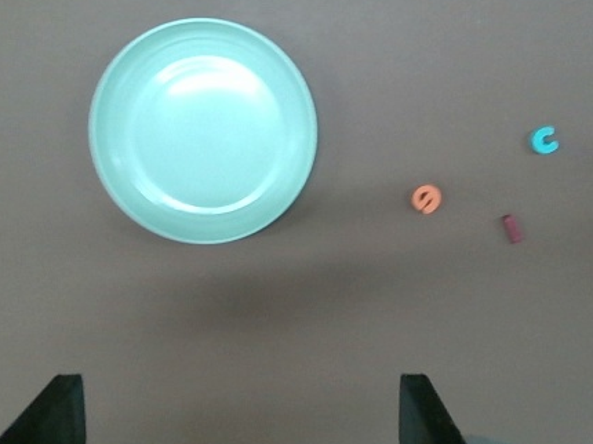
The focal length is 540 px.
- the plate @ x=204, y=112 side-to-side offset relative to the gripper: 6 centimetres left
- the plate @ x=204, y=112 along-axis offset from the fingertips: 33 centimetres
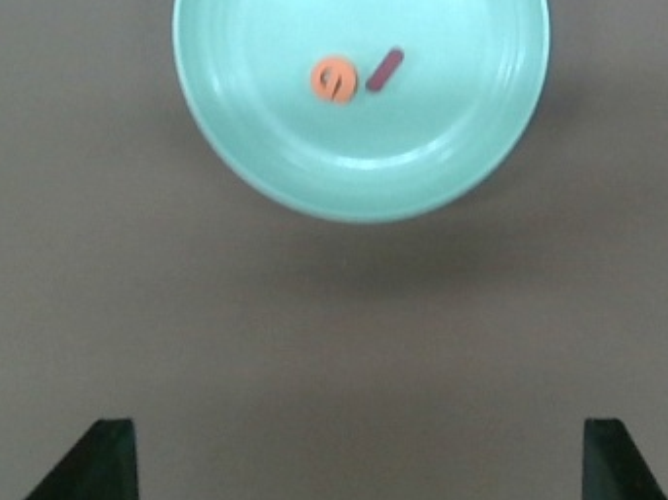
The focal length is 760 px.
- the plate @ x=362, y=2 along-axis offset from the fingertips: 26 centimetres
